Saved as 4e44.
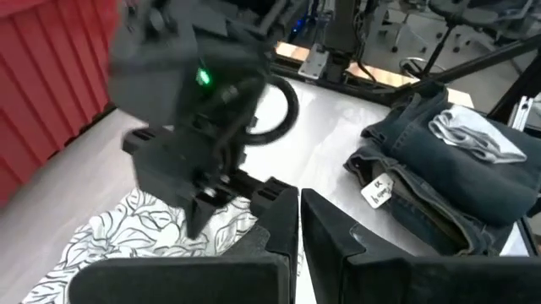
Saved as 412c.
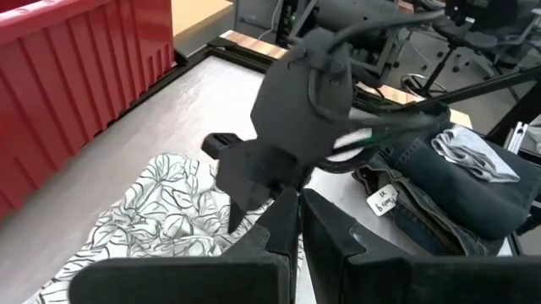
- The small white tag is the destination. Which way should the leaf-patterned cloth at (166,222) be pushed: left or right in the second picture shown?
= right
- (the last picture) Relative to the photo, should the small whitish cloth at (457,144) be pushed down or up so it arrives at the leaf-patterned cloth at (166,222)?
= down
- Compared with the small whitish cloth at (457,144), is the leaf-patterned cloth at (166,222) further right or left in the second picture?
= left
